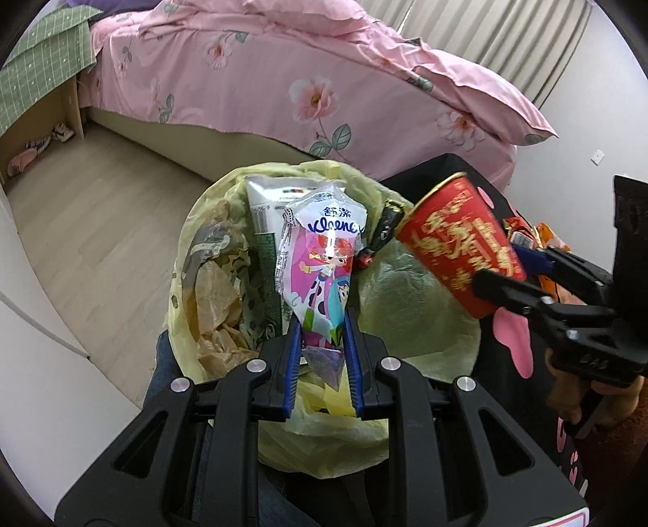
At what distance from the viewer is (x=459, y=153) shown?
430 millimetres

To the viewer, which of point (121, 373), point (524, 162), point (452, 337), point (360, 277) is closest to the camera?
point (452, 337)

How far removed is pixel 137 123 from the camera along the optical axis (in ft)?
2.224

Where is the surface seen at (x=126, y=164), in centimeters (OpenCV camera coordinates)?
(-80.9, -39.2, 74.3)

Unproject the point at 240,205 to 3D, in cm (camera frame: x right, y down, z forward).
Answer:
(-5.6, -3.7, 16.4)

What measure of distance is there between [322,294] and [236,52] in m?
0.636

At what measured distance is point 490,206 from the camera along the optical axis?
0.983 feet

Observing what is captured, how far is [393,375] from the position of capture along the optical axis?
0.231 ft

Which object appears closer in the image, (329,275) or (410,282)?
(329,275)

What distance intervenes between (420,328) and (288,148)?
1.760 ft

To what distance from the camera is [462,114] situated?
0.376m

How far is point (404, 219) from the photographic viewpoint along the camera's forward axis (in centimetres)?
15.3

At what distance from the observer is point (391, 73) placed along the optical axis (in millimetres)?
373

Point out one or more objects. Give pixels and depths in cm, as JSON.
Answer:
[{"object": "tissue packet", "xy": [320, 264], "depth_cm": 11.8}, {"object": "carton", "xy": [263, 227], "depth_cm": 16.9}, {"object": "yellow bag", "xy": [425, 284], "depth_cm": 21.5}]

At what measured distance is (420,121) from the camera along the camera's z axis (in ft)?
1.379

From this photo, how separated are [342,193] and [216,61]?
2.056ft

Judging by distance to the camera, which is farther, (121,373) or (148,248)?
(148,248)

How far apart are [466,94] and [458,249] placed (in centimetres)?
42.3
